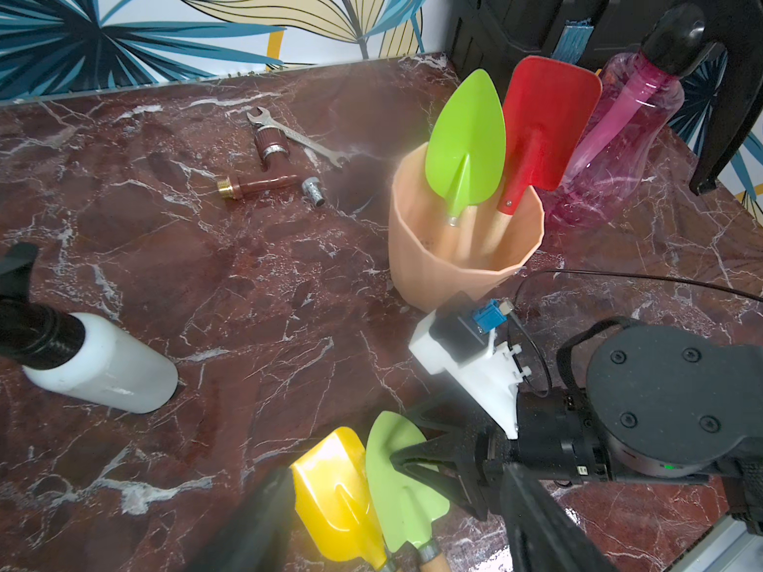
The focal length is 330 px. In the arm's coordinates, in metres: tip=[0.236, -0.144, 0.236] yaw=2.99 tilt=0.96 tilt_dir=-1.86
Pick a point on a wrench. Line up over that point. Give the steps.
Wrench: pixel (294, 136)
Spot straight below the gripper: (348, 477)
Gap right in the picture ≈ -0.095 m
Gap up in the picture ≈ 0.376 m
Picture right, in the arm's axes = (cos(yaw), sin(yaw)) = (cos(2.99), sin(2.99)) = (-0.989, 0.151)
Picture up, in the arm's axes = (-sin(yaw), cos(yaw)) = (-0.151, -0.989)
Move = gap right × picture right + gap up × picture up = -0.095 × (-0.989, 0.151) + 0.376 × (-0.151, -0.989) = (0.037, -0.386) m
Target = tip + move = (0.236, -0.144) + (0.037, -0.386) = (0.273, -0.530) m
Length of the move = √(0.037² + (-0.386)²) = 0.388 m
Lined up already (within 0.02 m)? 0.388 ≥ 0.02, so no
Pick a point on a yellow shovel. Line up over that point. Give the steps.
Yellow shovel: pixel (333, 495)
Spot straight below the gripper: (348, 477)
Gap right in the picture ≈ -0.010 m
Gap up in the picture ≈ -0.013 m
Picture right, in the arm's axes = (cos(yaw), sin(yaw)) = (cos(2.99), sin(2.99)) = (-0.989, 0.151)
Picture up, in the arm's axes = (-sin(yaw), cos(yaw)) = (-0.151, -0.989)
Move = gap right × picture right + gap up × picture up = -0.010 × (-0.989, 0.151) + (-0.013) × (-0.151, -0.989) = (0.012, 0.011) m
Target = tip + move = (0.236, -0.144) + (0.012, 0.011) = (0.248, -0.133) m
Length of the move = √(0.012² + 0.011²) = 0.016 m
Lined up already (within 0.02 m)? 0.016 < 0.02, so yes
